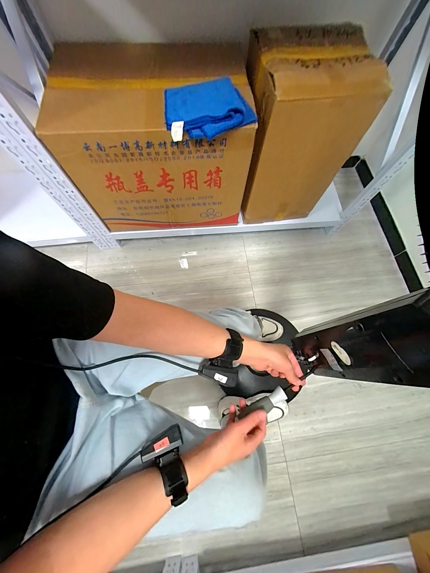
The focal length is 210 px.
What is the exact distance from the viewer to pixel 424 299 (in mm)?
202

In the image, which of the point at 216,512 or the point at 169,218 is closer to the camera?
the point at 216,512

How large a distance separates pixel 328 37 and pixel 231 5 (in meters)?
0.275

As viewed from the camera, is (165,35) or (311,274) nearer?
(165,35)

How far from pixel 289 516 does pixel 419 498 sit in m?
0.540

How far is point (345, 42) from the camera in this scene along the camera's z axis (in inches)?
22.76

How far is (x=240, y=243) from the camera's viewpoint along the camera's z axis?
3.728ft

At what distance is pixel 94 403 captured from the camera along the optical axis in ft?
1.206

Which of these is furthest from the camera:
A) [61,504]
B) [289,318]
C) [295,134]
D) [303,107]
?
[289,318]

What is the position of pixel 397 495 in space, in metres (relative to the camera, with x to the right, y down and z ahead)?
(0.724, 0.831, 0.849)

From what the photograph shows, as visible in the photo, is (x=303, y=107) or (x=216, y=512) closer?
(x=216, y=512)

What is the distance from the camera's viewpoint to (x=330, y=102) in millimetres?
543

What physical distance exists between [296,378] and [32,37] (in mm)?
1275

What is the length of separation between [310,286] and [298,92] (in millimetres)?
776

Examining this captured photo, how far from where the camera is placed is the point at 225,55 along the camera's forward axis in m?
0.736

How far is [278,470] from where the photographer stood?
83.7 cm

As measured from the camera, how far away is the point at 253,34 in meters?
0.609

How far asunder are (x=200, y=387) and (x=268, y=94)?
100.8 centimetres

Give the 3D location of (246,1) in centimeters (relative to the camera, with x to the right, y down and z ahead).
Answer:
(8.0, -71.5, 53.7)

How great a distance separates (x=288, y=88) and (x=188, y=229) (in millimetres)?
611

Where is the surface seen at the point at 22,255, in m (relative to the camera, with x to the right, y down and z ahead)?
(-0.205, -0.033, 0.228)

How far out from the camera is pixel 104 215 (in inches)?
33.92

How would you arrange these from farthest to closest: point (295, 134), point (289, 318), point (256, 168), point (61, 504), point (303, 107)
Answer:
point (289, 318) → point (256, 168) → point (295, 134) → point (303, 107) → point (61, 504)
